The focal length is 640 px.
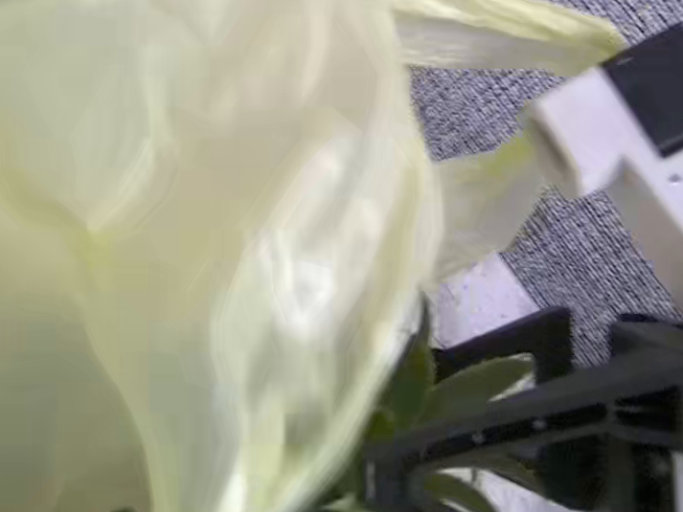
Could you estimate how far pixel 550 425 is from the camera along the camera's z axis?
0.582 feet

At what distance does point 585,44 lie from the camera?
19.5cm

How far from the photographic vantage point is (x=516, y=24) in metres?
0.189

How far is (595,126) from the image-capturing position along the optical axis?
0.182m

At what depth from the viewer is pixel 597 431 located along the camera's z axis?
17.4 centimetres
